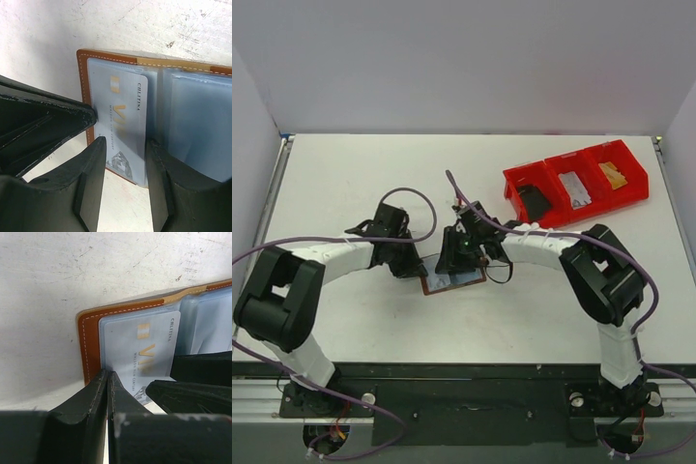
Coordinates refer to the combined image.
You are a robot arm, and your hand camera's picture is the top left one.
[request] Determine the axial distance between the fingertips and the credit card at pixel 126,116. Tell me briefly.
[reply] Still 1.3 centimetres.
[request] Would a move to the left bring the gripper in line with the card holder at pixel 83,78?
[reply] yes
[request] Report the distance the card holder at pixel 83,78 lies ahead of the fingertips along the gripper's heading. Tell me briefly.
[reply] Approx. 4.9 centimetres.
